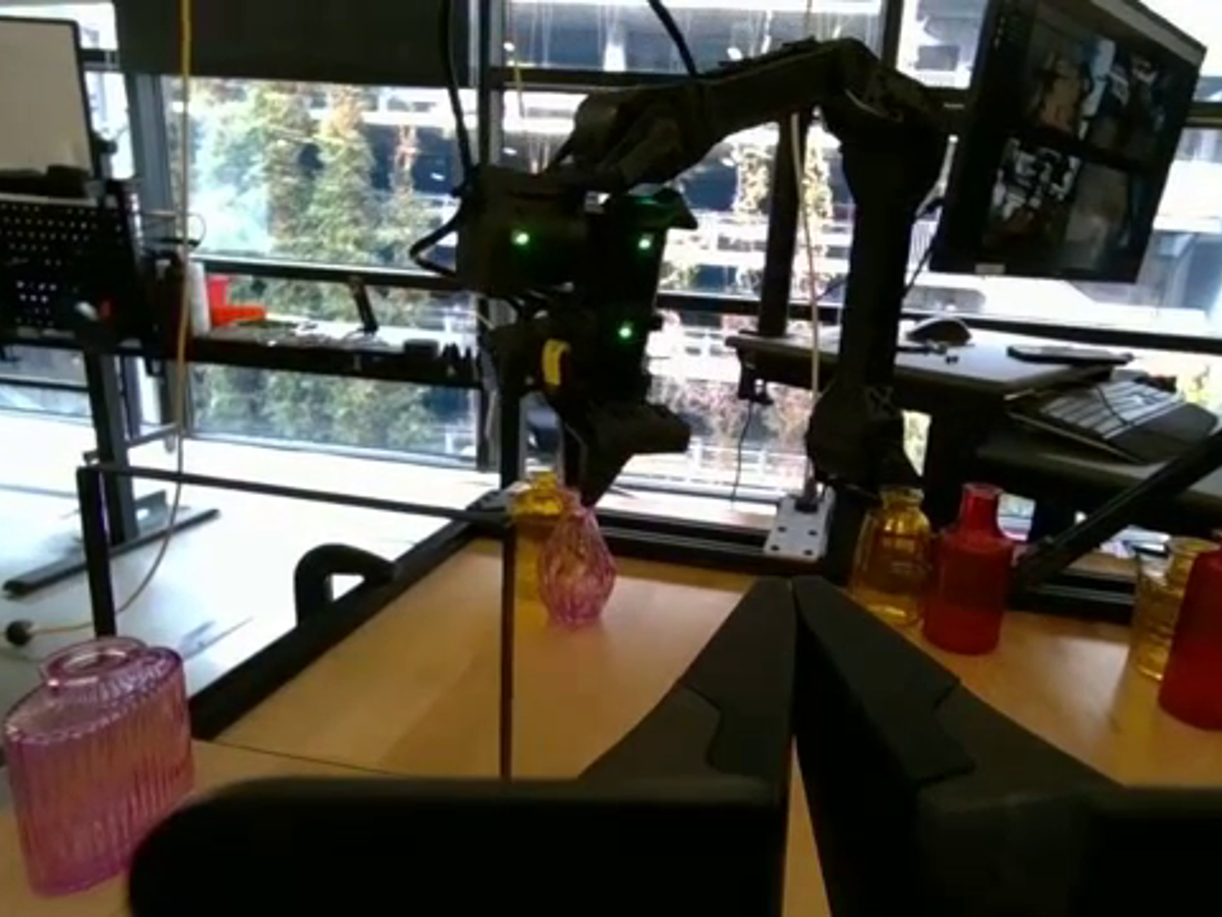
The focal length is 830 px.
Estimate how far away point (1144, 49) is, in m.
1.140
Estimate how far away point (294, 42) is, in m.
3.148
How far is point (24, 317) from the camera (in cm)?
208.0
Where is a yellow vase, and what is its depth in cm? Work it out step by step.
Pixel: (894, 536)
Edge pixels: (860, 547), (927, 562)
Apparent span = sqrt((927 - 860)^2 + (562 - 547)^2) = 69 px
Real span ≈ 5.6 cm
Depth = focal length * real span / apparent span = 830 * 5.6 / 69 = 67.4 cm
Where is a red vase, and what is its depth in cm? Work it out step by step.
Pixel: (973, 546)
Edge pixels: (954, 652), (991, 487)
Apparent span = sqrt((991 - 954)^2 + (652 - 487)^2) = 169 px
Real span ≈ 13.2 cm
Depth = focal length * real span / apparent span = 830 * 13.2 / 169 = 64.8 cm
